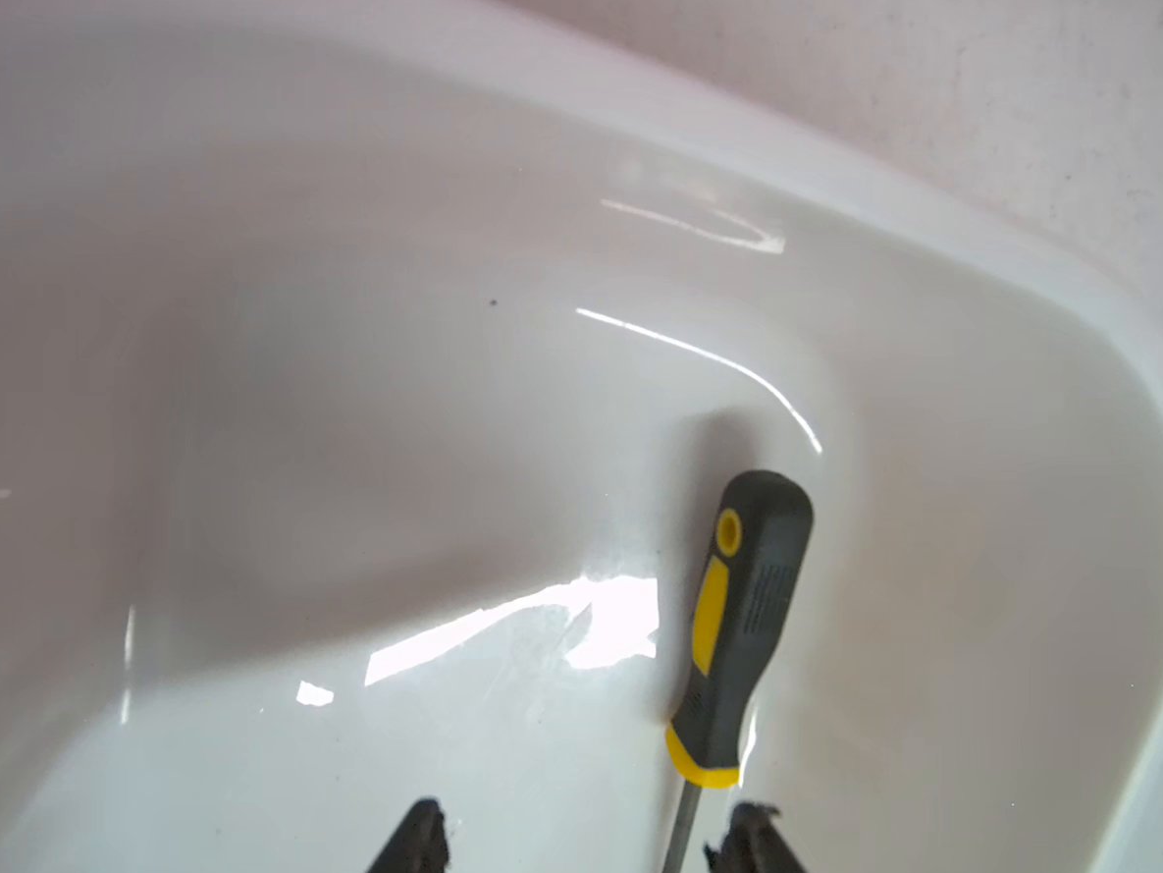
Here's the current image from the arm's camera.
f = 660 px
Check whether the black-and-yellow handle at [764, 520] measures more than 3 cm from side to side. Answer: no
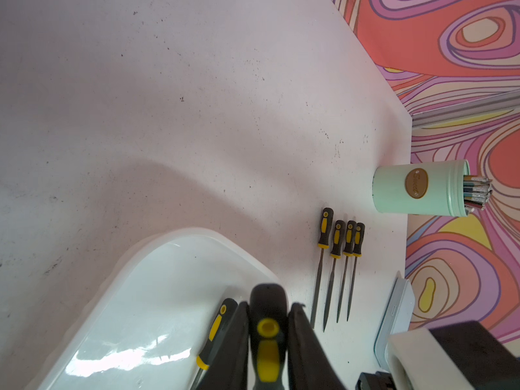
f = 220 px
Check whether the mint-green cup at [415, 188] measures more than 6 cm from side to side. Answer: yes
